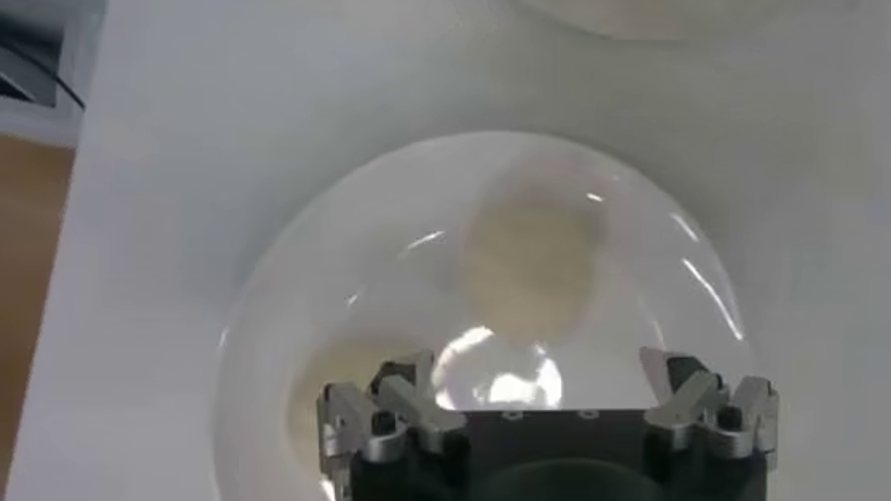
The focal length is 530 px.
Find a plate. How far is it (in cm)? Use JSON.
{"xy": [472, 214], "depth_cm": 30.0}
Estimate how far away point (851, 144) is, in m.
0.357
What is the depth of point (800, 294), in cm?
35.4
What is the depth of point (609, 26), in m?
0.321
